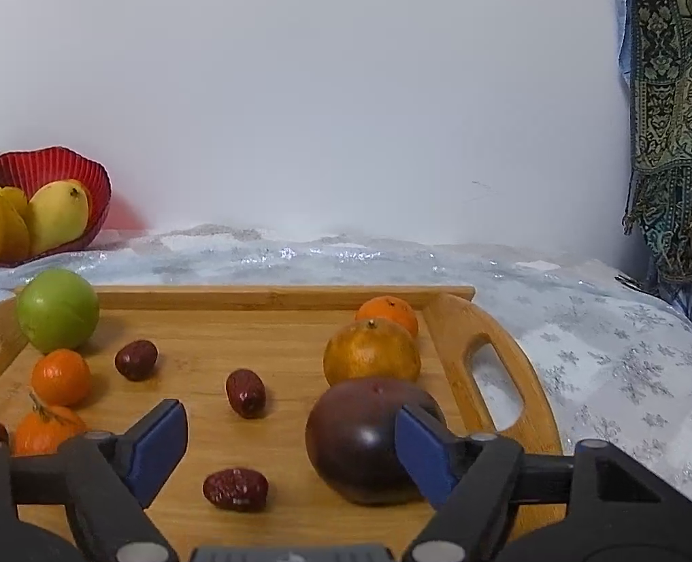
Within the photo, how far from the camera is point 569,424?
0.279 m

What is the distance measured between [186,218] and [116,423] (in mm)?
479

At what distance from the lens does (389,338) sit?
267 millimetres

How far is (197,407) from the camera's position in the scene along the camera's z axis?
27.5 centimetres

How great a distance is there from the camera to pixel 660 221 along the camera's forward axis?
0.514m

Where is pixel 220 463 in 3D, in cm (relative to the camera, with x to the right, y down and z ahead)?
(-6.1, 9.1, 23.7)

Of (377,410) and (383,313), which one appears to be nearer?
(377,410)

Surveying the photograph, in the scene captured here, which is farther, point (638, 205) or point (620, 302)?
point (638, 205)

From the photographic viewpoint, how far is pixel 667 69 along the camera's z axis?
540mm

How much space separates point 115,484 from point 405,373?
20.2cm

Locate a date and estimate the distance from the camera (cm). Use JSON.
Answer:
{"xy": [234, 488], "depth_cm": 20.2}

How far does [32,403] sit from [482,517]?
0.956ft

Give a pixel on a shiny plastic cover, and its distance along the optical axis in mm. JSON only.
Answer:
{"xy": [672, 398], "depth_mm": 308}

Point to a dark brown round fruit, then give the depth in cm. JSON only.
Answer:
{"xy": [367, 438], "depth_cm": 20.2}

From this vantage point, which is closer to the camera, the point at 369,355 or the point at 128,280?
the point at 369,355

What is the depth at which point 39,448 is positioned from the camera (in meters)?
0.199

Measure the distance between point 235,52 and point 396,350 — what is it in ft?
1.654

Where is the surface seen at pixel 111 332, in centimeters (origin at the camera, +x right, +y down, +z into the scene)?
(-17.3, 3.8, 34.7)

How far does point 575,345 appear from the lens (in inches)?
14.63

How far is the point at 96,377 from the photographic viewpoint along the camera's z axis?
0.964 ft
